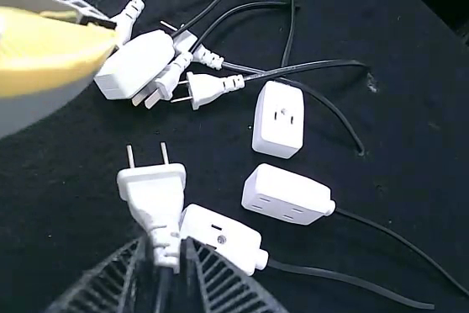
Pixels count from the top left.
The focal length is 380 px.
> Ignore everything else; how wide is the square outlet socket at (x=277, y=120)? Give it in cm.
That'd be about 3.2 centimeters.
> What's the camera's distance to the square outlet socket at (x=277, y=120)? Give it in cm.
About 25.1 centimeters.
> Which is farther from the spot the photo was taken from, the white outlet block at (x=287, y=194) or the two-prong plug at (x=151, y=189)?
It's the white outlet block.
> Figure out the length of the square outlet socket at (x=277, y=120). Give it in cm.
I'd say 5.1 centimeters.
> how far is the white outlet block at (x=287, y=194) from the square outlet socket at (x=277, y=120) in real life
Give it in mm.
55 millimeters
